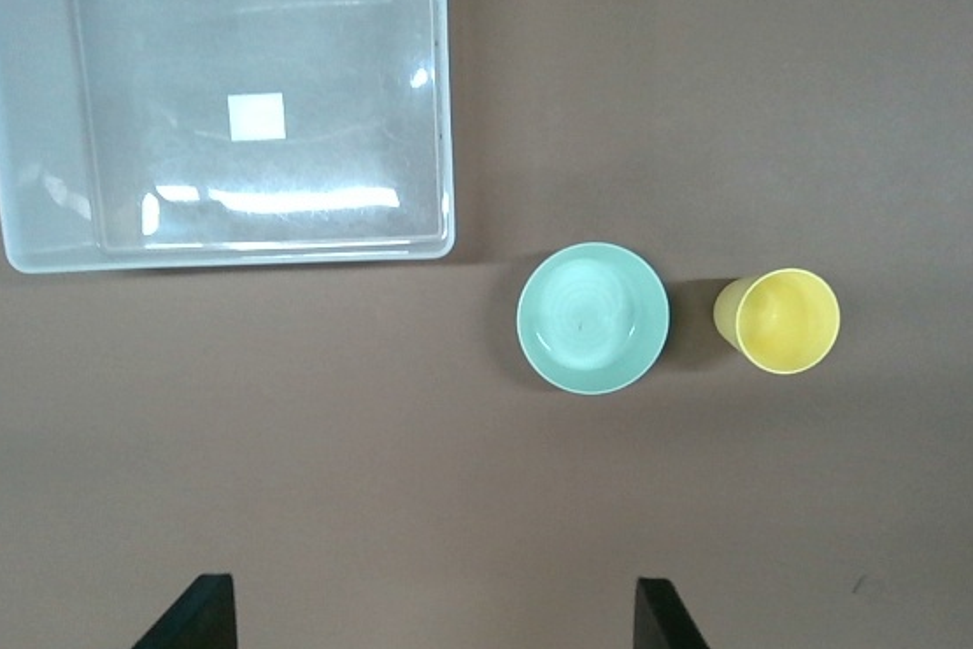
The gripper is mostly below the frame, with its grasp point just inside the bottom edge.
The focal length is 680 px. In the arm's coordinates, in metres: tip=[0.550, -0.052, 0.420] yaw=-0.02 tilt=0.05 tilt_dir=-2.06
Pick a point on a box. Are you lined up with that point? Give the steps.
Box: at (444, 144)
Spot straight below the gripper: (476, 369)
Gap right in the picture ≈ -0.017 m
Gap up in the picture ≈ 0.173 m
Picture right, in the arm's axes = (cos(yaw), sin(yaw)) = (cos(-0.02), sin(-0.02)) = (1.000, -0.020)
Picture up, in the arm's axes = (-sin(yaw), cos(yaw)) = (0.020, 1.000)
Move = gap right × picture right + gap up × picture up = -0.017 × (1.000, -0.020) + 0.173 × (0.020, 1.000) = (-0.014, 0.173) m
Target = tip + move = (0.550, -0.052) + (-0.014, 0.173) = (0.536, 0.121) m
Distance to move = √((-0.014)² + 0.173²) = 0.174 m
Lined up (within 0.02 m)? 0.174 ≥ 0.02, so no
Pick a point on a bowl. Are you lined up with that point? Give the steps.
Bowl: at (595, 318)
Spot straight below the gripper: (476, 369)
Gap right in the picture ≈ 0.101 m
Gap up in the picture ≈ 0.043 m
Picture right, in the arm's axes = (cos(yaw), sin(yaw)) = (cos(-0.02), sin(-0.02)) = (1.000, -0.020)
Picture up, in the arm's axes = (-sin(yaw), cos(yaw)) = (0.020, 1.000)
Move = gap right × picture right + gap up × picture up = 0.101 × (1.000, -0.020) + 0.043 × (0.020, 1.000) = (0.102, 0.041) m
Target = tip + move = (0.550, -0.052) + (0.102, 0.041) = (0.652, -0.011) m
Distance to move = √(0.102² + 0.041²) = 0.110 m
Lined up (within 0.02 m)? 0.110 ≥ 0.02, so no
